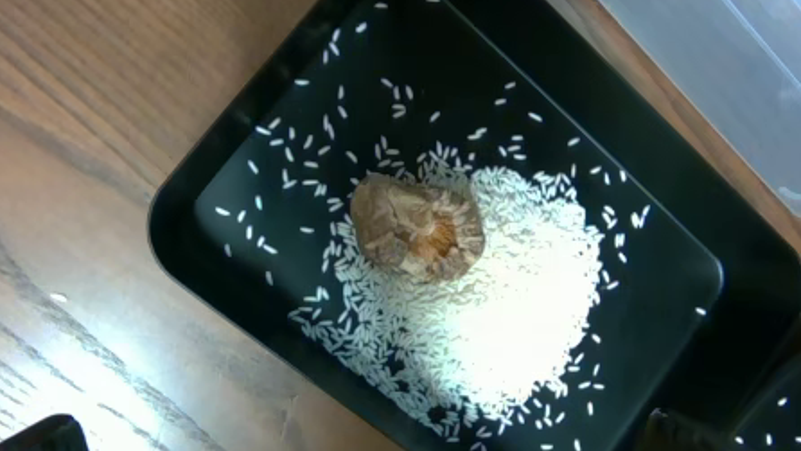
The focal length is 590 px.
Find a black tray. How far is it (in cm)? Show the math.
Location: (457, 44)
Edge pixels: (269, 61), (727, 418)
Span in the image = √((727 − 269)² + (418 − 61)²) = 581 px
Real span ≈ 28.9 cm
Distance = focal length × real span / span in the image = 590 × 28.9 / 581 = 29.3 cm
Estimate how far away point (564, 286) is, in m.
0.30
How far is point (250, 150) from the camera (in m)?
0.26
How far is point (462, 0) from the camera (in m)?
0.28
